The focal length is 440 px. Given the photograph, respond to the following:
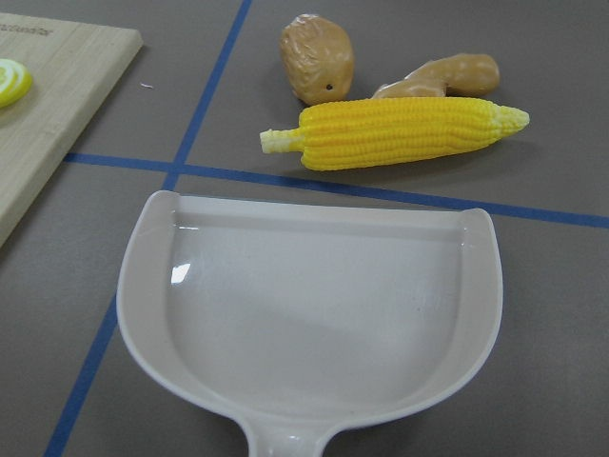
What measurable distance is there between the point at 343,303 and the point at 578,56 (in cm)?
34.9

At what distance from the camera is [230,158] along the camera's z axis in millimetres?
367

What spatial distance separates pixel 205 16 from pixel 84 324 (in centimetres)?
34.8

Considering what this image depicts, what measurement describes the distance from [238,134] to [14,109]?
194mm

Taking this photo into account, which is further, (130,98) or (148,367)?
(130,98)

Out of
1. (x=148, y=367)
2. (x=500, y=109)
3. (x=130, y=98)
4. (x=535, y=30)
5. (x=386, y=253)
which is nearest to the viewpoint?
(x=148, y=367)

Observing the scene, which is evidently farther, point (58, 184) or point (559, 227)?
point (58, 184)

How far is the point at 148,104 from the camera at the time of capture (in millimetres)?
405

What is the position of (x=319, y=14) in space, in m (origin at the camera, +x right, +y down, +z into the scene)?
(0.015, -0.232, 0.474)

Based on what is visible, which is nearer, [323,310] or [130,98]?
[323,310]

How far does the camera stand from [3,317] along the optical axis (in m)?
0.295

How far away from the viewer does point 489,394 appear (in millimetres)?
262

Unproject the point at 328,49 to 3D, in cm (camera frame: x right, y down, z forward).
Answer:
(1.9, -14.8, 36.0)

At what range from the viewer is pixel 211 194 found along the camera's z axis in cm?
34.7

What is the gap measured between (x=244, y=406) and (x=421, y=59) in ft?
1.153

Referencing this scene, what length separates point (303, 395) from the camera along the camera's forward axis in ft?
0.857

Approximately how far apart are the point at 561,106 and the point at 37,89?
466 millimetres

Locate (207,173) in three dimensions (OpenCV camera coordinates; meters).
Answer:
(-0.079, -0.047, 0.359)

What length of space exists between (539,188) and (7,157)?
419 mm

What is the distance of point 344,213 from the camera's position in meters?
0.328

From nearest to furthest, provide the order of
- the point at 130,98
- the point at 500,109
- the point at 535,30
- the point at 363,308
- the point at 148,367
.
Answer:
the point at 148,367 → the point at 363,308 → the point at 500,109 → the point at 130,98 → the point at 535,30

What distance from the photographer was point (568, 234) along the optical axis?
0.319 metres

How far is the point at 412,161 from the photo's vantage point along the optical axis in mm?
359
